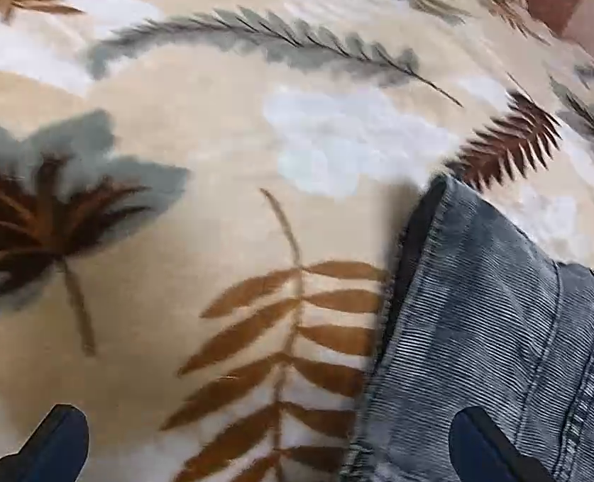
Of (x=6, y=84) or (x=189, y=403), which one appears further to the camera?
(x=6, y=84)

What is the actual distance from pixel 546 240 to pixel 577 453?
151mm

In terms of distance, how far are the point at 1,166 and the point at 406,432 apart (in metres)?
0.221

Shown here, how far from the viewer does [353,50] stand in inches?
11.39

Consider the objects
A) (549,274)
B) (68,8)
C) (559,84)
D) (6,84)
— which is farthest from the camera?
(559,84)

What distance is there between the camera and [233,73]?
245 millimetres

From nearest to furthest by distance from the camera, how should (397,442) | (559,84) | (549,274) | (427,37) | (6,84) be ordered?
(397,442) → (549,274) → (6,84) → (427,37) → (559,84)

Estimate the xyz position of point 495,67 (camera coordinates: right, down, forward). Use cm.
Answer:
(18.3, -16.3, 35.1)

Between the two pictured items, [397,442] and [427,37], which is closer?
[397,442]

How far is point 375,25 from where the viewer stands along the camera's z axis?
0.314 metres

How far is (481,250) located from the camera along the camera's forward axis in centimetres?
17.4

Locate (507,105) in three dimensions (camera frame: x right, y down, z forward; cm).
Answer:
(17.8, -11.7, 32.5)

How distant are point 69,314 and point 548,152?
0.357 metres

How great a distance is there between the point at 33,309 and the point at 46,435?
0.313ft

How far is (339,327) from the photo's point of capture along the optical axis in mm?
183

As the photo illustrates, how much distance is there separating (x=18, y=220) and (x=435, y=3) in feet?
1.332

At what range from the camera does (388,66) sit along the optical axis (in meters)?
0.291

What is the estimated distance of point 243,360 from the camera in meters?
0.169

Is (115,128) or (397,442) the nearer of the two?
(397,442)

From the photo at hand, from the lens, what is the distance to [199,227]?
189mm

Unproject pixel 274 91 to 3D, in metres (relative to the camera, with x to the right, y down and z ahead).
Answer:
(-0.012, -0.088, 0.245)

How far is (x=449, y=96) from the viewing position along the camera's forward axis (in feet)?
0.971

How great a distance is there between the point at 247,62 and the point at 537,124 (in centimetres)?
25.1
